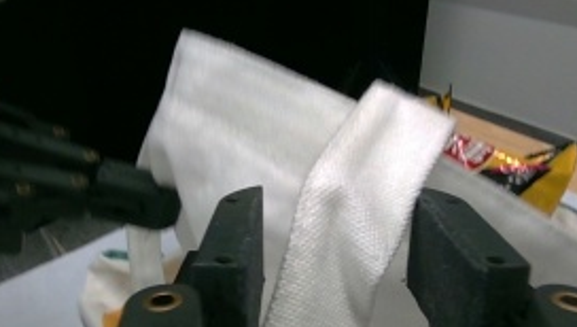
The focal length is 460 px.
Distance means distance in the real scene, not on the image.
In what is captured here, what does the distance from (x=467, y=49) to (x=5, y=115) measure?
1.586 meters

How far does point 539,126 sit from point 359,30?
0.668 meters

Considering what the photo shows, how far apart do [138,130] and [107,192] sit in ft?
3.990

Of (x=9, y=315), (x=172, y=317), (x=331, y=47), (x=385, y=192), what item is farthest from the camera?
(x=331, y=47)

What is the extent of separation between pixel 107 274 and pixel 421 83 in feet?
5.291

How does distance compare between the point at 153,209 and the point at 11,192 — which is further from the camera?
the point at 153,209

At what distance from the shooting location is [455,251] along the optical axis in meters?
0.077

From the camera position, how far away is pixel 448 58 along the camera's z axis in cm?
164.9

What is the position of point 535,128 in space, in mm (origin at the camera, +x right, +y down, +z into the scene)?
(818, -115, 1512)

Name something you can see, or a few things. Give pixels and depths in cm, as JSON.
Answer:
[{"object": "white strap", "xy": [331, 291], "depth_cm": 9.6}]

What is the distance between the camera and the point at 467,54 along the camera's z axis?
1.585 meters

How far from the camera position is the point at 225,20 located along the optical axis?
1356mm

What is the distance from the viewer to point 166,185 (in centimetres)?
21.7

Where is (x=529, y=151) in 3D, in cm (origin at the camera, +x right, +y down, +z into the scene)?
(26.9, -1.3, 50.9)

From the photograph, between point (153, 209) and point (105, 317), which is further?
point (105, 317)

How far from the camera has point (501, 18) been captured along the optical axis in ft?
4.750

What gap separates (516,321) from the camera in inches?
2.66

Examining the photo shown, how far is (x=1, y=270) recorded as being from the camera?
4.213ft
